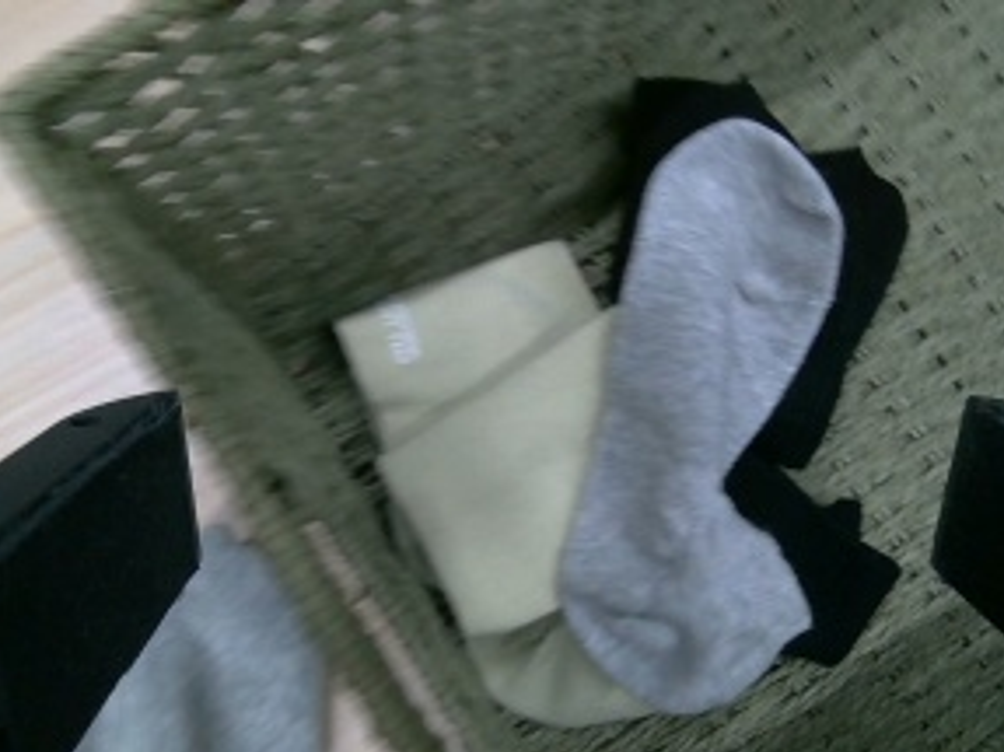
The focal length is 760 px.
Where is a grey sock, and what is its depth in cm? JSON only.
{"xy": [680, 596], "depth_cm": 18.2}
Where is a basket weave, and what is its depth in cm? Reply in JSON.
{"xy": [288, 155], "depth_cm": 19.6}
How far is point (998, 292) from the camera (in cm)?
25.1
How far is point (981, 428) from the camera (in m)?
0.084
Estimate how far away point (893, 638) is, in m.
0.238
